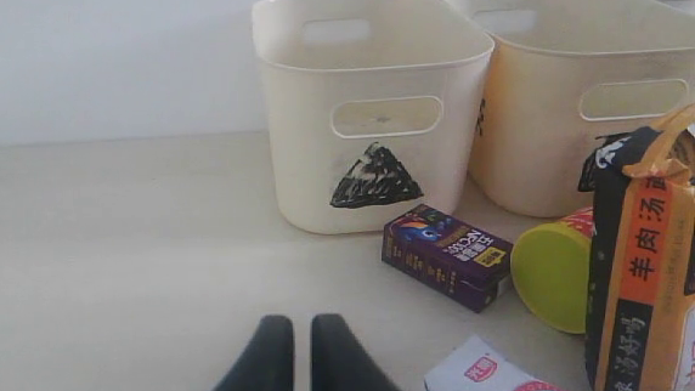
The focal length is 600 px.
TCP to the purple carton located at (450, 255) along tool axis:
10.5 in
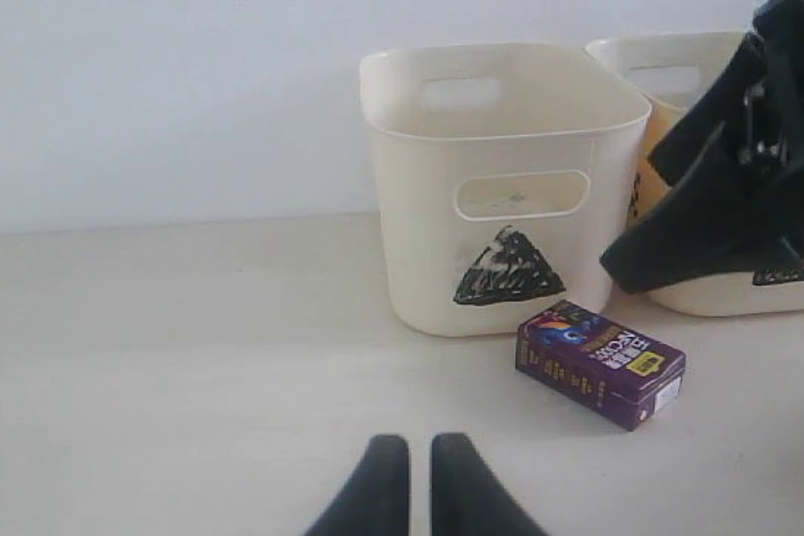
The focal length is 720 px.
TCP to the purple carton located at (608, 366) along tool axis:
10.3 in
